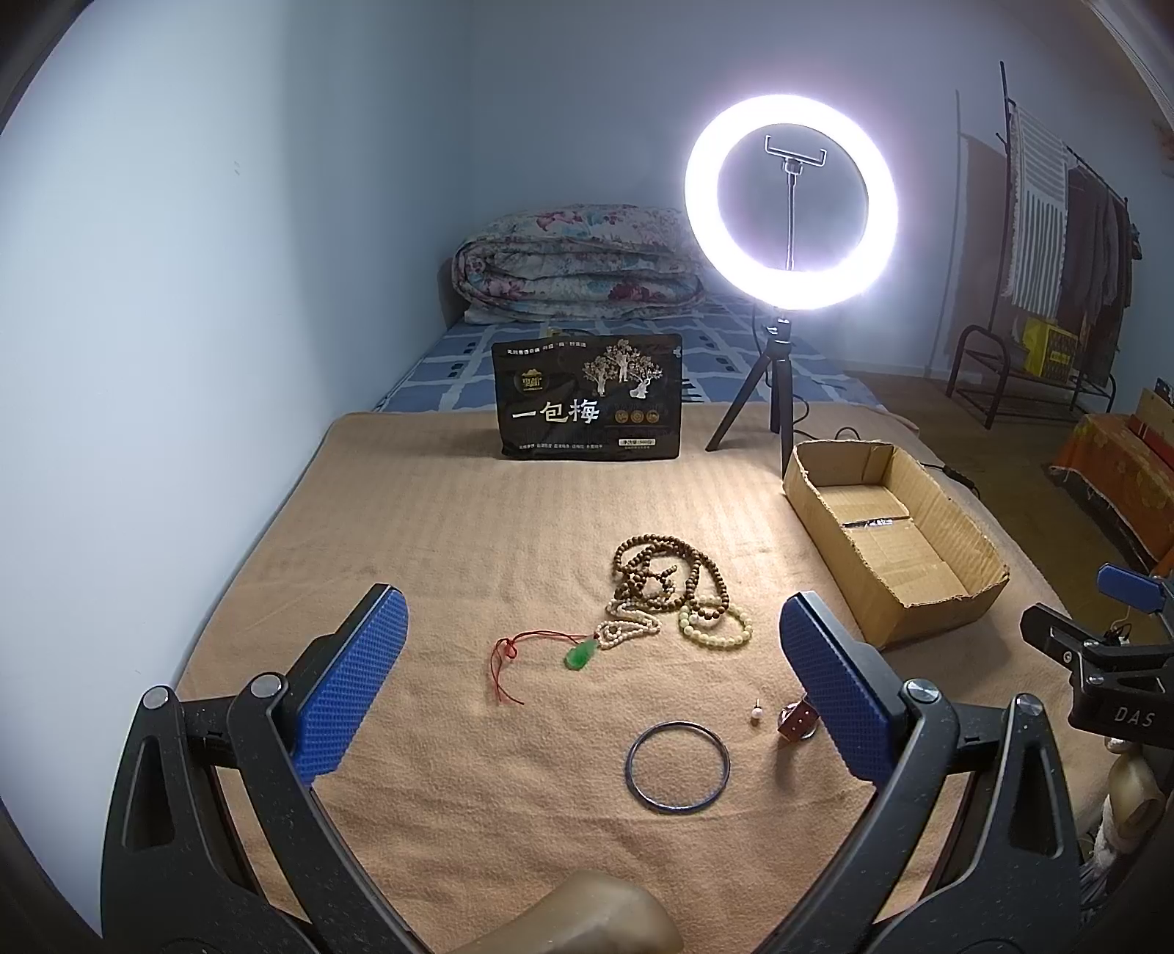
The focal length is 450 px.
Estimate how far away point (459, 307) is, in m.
1.334
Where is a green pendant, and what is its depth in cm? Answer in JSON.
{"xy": [585, 650], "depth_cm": 34.1}
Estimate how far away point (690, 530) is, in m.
0.466
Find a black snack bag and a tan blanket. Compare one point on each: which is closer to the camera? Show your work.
Black snack bag: pixel (572, 398), depth ~ 57.1 cm
Tan blanket: pixel (467, 803), depth ~ 23.0 cm
Depths: 23.0 < 57.1
Answer: tan blanket
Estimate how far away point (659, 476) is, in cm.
55.4
